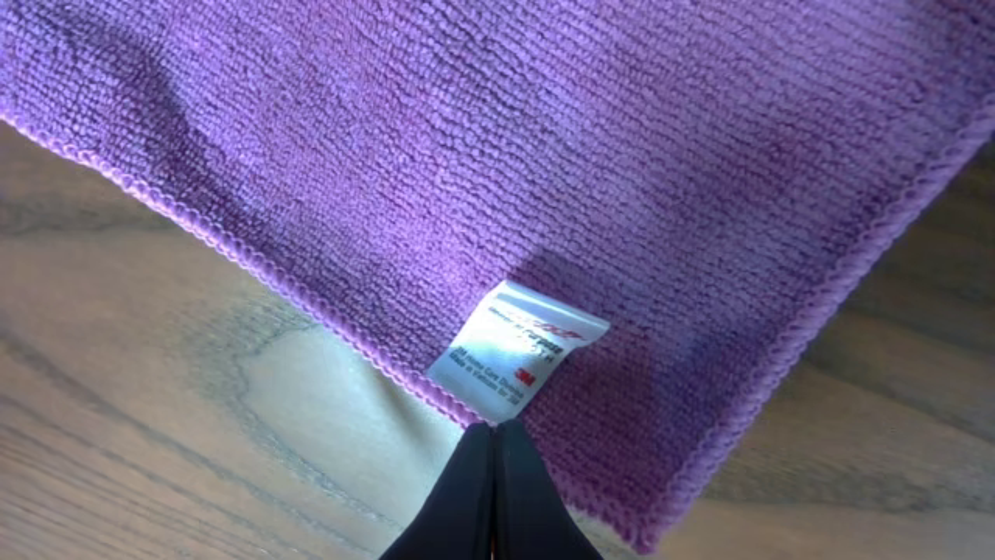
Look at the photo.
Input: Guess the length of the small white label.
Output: 2.8 centimetres
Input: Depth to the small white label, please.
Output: 10.2 centimetres
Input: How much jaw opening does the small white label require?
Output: 2.0 centimetres
